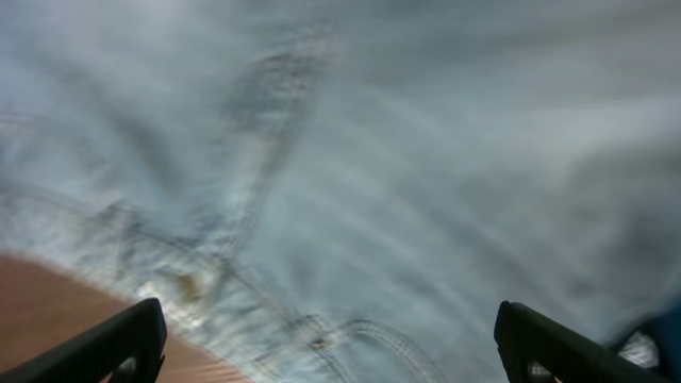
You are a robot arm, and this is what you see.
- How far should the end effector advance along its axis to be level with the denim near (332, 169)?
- 13.1cm
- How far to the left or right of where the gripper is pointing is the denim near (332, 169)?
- 0.4cm left
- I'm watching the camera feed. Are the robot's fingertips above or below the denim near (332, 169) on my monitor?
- below
